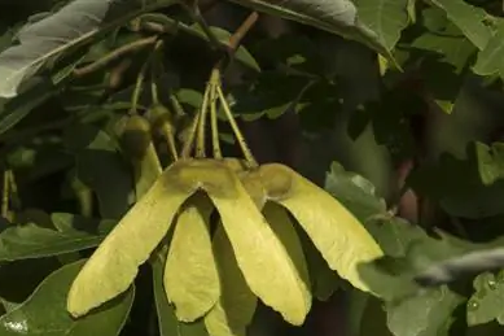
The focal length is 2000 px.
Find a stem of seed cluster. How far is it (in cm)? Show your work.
Pixel: (236, 129)
Edge pixels: (217, 87), (253, 165)
Span in pixels = √((253 - 217)² + (165 - 87)²) = 86 px
True span ≈ 1.7 cm
Depth = focal length × true span / span in pixels = 2000 × 1.7 / 86 = 39.5 cm
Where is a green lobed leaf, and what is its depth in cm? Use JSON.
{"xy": [43, 241], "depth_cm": 41.0}
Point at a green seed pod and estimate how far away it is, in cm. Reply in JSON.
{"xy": [134, 135], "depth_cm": 43.1}
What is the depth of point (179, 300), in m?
0.388
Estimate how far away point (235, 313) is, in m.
0.396
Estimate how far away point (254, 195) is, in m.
0.396
